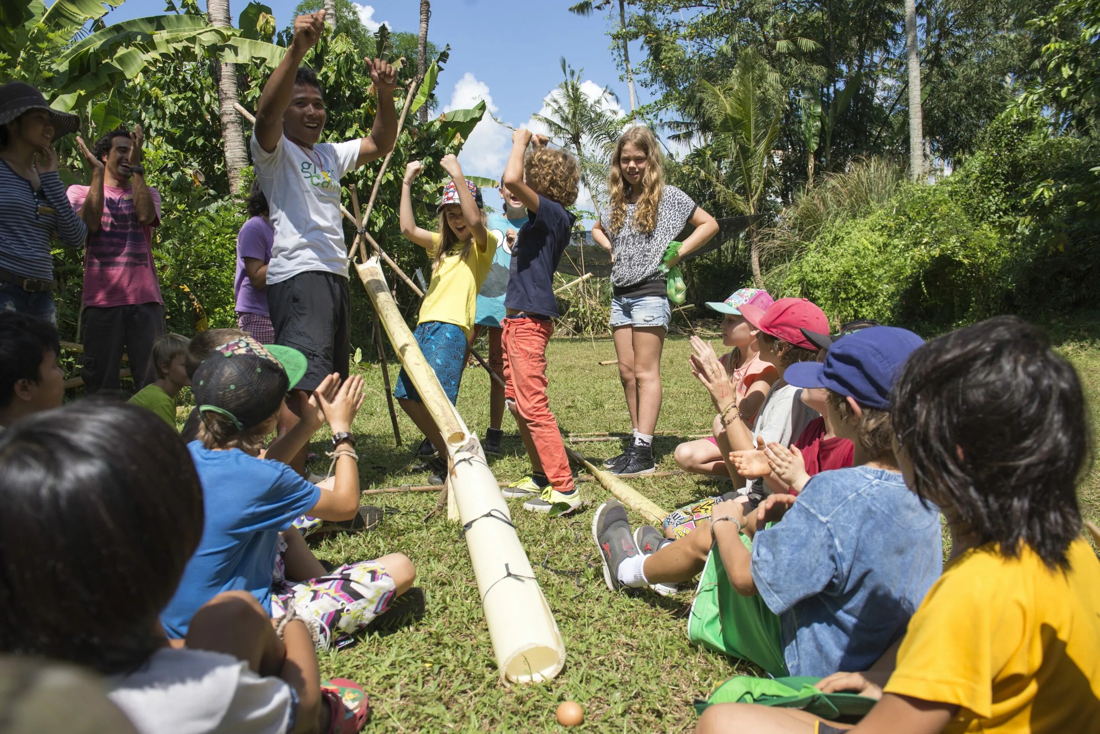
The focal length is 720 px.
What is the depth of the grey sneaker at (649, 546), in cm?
318.8
